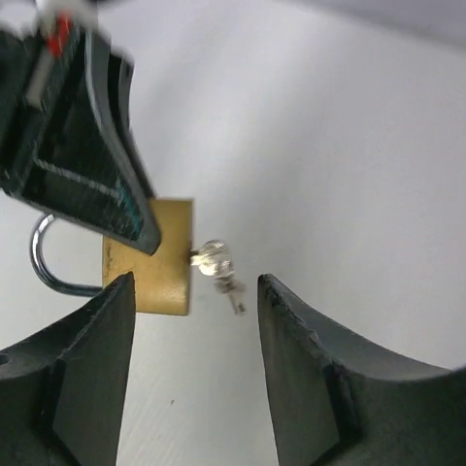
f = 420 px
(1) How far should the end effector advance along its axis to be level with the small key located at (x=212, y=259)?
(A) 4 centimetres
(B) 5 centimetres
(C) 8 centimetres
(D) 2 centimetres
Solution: B
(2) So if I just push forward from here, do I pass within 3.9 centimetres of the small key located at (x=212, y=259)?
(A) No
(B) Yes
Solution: A
